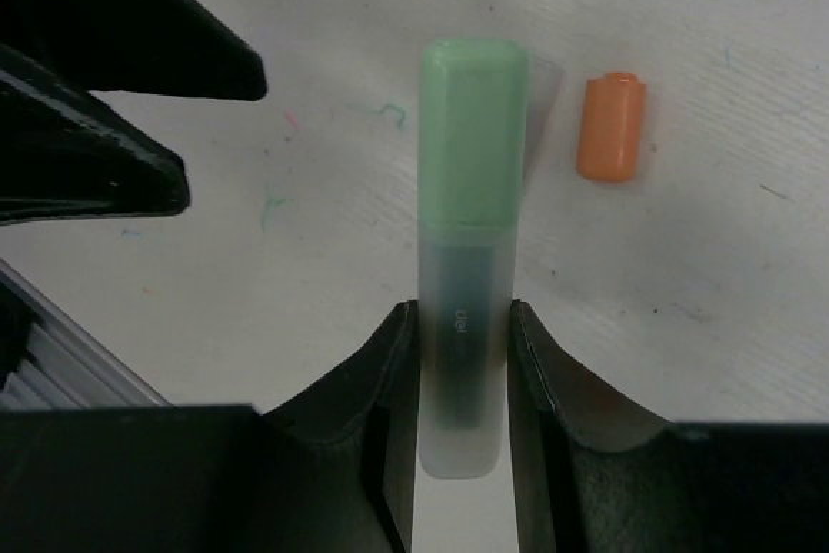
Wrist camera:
gripper aperture needed for the orange cap at pixel [615, 96] in m? -> 0.022
Could you tell me how long the orange cap at pixel [615, 96] is in the real world in m? -> 0.042
Quick check: how far is the green cap at pixel [475, 77] from the orange cap at pixel [615, 96] in m? -> 0.120
Okay, and how long is the green cap at pixel [475, 77] in m? -> 0.040
Teleop here, how wide is the green cap at pixel [475, 77] so I can set the jaws in m? -> 0.023
